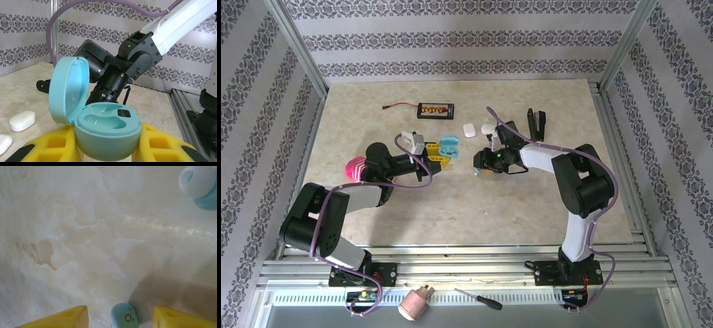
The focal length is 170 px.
The estimated depth of the tiny blue earbud at pixel (124, 321) from the camera is 9.8 centimetres.
Judging by eye, point (120, 272) is 11.2 centimetres from the camera.
In terms of distance to the camera, between point (92, 229) and point (138, 189) the larger belongs to point (92, 229).
The direct distance between the tiny blue earbud at pixel (124, 321) and point (92, 229) works out to 6.4 centimetres.
The actual distance between point (137, 195) and point (199, 258) is close to 4.7 centimetres.
From where the picture was taken, point (199, 258) is about 7.9 centimetres away.
